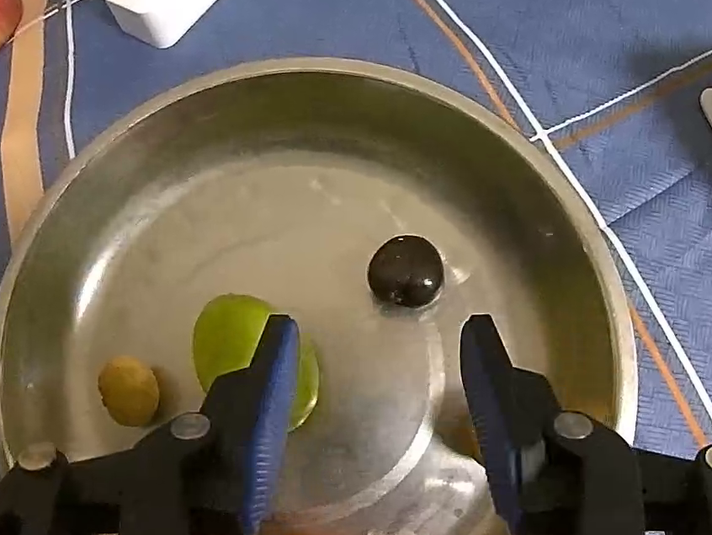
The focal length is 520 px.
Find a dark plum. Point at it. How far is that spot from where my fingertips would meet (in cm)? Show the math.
Where the fingertips would meet: at (380, 339), depth ~ 12.9 cm
Dark plum: at (406, 272), depth ~ 17.3 cm
Forward = object depth - fingertip depth = 17.3 - 12.9 = 4.4 cm
Right of the fingertips ~ 0.9 cm
Down from the fingertips ~ -1.1 cm
Straight-line distance = sqrt(forward**2 + right**2 + down**2) = sqrt(4.4**2 + 0.9**2 + (-1.1)**2) = 4.6 cm
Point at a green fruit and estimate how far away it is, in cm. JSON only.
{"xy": [236, 335], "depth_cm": 15.6}
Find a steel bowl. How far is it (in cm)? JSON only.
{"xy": [294, 70], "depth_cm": 19.9}
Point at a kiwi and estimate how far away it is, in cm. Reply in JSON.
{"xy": [128, 390], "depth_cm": 16.2}
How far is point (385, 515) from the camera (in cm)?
15.6
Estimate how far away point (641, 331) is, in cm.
17.5
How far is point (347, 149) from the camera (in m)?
0.21
